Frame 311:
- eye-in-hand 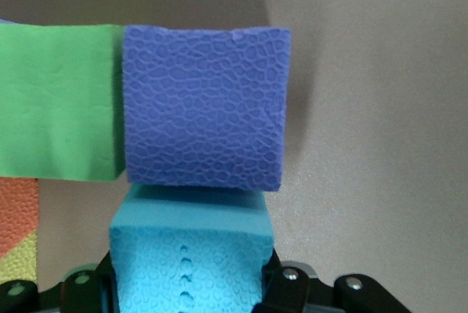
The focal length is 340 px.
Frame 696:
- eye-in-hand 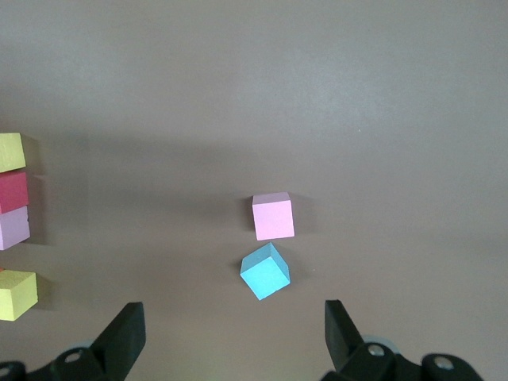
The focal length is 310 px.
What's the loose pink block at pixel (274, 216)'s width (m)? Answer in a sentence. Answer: Side to side, the width of the loose pink block at pixel (274, 216) is about 0.061 m.
